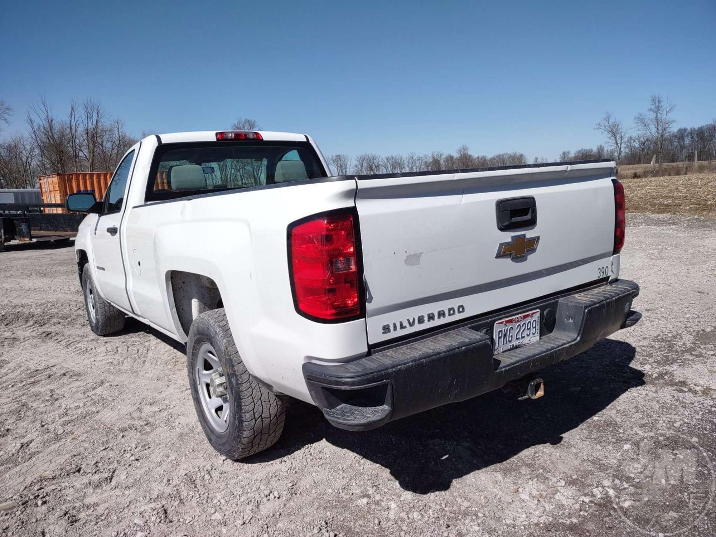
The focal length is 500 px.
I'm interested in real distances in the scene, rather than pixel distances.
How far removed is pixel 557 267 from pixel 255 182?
2.73 metres

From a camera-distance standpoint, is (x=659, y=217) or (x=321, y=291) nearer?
(x=321, y=291)

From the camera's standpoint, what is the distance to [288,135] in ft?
15.5

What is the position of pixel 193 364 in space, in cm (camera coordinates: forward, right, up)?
(321, -105, -61)

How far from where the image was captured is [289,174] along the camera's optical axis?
4504 mm

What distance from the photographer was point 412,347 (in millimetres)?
2303

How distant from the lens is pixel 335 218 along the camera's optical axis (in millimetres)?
2121

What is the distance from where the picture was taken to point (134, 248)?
3895 millimetres

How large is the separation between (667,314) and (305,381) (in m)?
4.89

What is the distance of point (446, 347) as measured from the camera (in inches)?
90.0

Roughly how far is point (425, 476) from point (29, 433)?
2.69 metres

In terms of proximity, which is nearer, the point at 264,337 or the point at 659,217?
the point at 264,337

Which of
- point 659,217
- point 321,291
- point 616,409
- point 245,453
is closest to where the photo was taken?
point 321,291

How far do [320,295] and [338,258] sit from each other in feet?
0.59

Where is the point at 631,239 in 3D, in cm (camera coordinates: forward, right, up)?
(1149, 622, 66)

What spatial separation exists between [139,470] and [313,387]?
1.45 metres

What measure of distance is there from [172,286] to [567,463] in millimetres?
2718

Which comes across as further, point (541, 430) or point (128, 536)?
point (541, 430)

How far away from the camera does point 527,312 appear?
9.09 ft

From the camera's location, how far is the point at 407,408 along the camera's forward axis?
2225 millimetres

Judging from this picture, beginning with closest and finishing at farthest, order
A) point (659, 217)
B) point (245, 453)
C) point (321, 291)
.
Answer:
point (321, 291) < point (245, 453) < point (659, 217)

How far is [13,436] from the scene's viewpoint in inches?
134

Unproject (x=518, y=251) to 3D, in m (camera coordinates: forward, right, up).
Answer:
(2.69, 0.86, 0.09)
